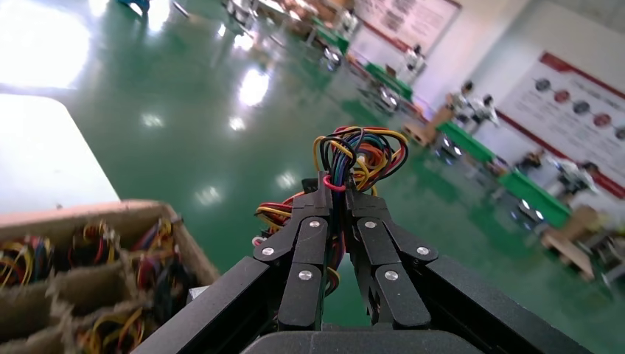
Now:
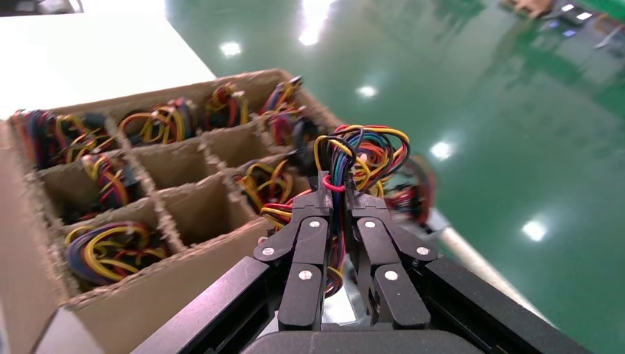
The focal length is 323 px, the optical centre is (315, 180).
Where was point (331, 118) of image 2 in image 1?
[204, 261]
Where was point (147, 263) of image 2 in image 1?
out of view
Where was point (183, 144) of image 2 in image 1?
[25, 291]
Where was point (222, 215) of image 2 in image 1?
out of view
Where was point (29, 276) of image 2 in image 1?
out of view
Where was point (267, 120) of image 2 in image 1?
[136, 261]
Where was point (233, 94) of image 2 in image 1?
[102, 235]
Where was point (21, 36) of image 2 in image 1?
out of view
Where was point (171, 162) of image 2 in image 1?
[4, 313]
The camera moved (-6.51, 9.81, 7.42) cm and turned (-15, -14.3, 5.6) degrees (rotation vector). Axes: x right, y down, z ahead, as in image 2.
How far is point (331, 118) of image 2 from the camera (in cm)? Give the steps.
Match in image 1: (204, 261)
Lens distortion: small
Corrected for the turn = (204, 261) rotated by (15, 14.3, -5.6) degrees = (295, 179)
Parallax in y = 179 − 118 = 61 px
Pixels from centre = 179 − 180 = -1 px
Depth = (focal length × move down − pixels from centre × move ahead) / parallax = (323 × 9.81 − (-1) × 7.42) / 61 = (3168.63 − (-7.42)) / 61 = 3176.05 / 61 = 52.1 cm
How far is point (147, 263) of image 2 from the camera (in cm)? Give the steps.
Match in image 1: out of view, so can't triangulate
Estimated depth ≈ 36.8 cm
